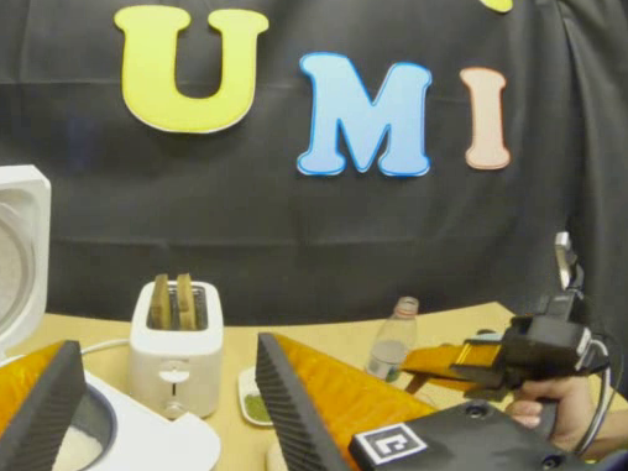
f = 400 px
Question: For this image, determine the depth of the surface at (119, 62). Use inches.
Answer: 28.0in

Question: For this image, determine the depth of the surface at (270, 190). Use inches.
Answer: 36.1in

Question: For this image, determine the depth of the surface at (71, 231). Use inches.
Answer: 30.6in

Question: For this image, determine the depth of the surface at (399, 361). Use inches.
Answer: 24.1in

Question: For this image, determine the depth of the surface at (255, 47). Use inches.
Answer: 32.0in

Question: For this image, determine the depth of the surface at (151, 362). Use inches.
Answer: 19.5in

